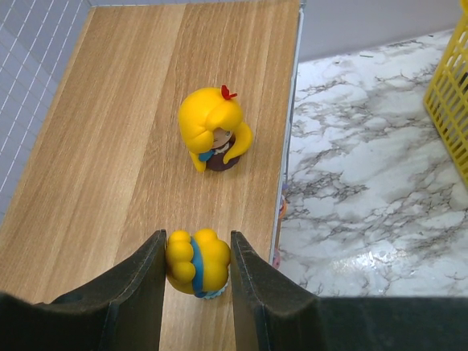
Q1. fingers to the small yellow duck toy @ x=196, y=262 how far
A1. approx. 1.7 centimetres

